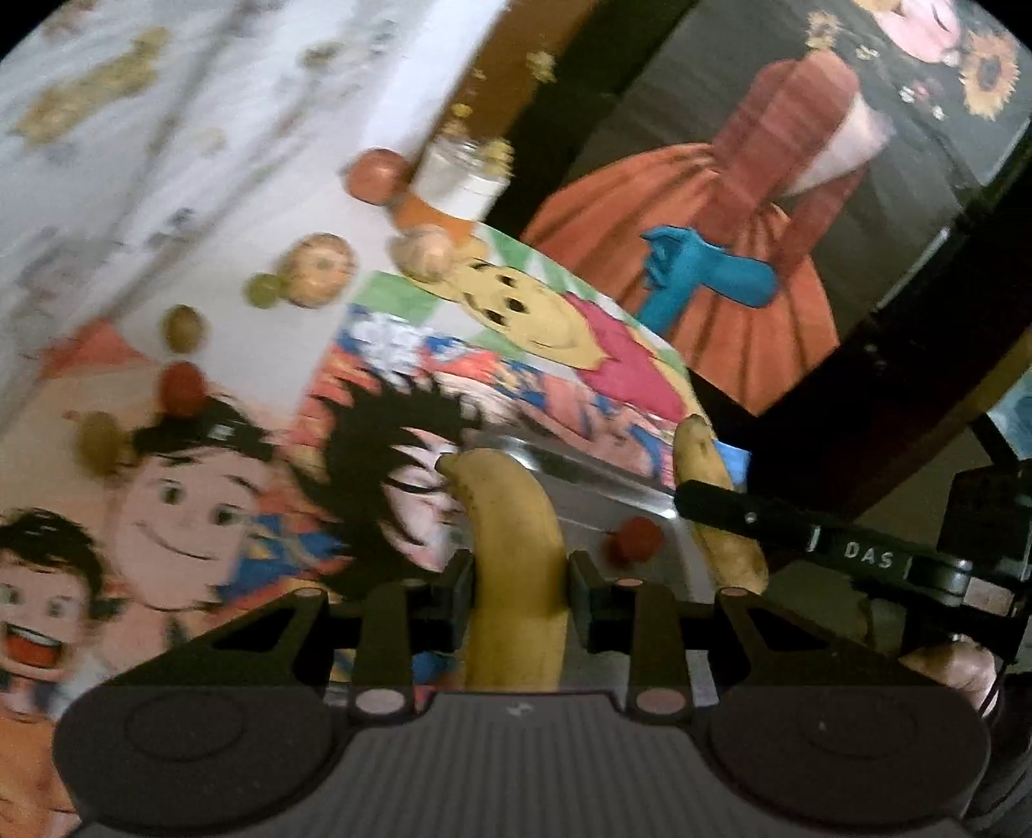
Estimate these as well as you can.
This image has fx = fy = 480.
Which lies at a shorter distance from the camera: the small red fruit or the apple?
The small red fruit.
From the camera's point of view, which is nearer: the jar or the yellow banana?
The yellow banana.
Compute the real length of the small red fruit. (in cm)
4.2 cm.
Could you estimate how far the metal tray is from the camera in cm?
33.5 cm.
